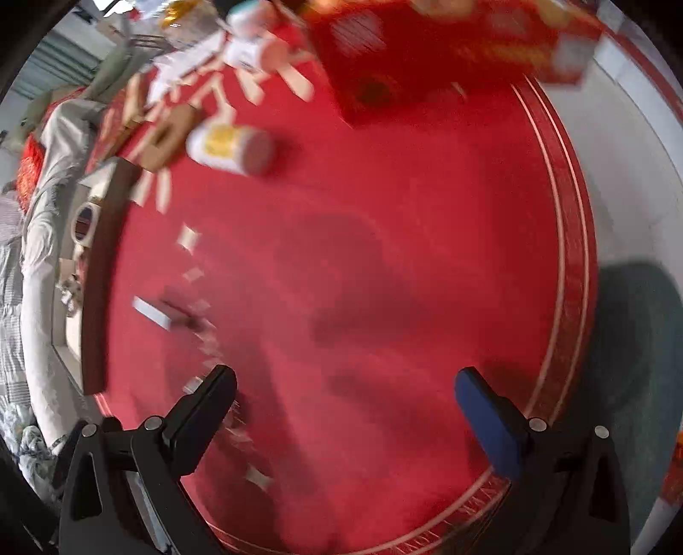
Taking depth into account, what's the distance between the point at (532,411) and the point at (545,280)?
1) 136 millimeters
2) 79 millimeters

2) 79 millimeters

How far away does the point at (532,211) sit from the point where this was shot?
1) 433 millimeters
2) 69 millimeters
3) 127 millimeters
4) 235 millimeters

3) 127 millimeters

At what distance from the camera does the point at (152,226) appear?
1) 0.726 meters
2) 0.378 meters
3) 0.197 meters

3) 0.197 meters

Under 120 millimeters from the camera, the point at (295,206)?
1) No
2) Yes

1) No

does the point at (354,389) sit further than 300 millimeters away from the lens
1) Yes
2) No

2) No

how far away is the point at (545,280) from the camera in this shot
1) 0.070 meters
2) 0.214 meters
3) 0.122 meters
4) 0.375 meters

3) 0.122 meters

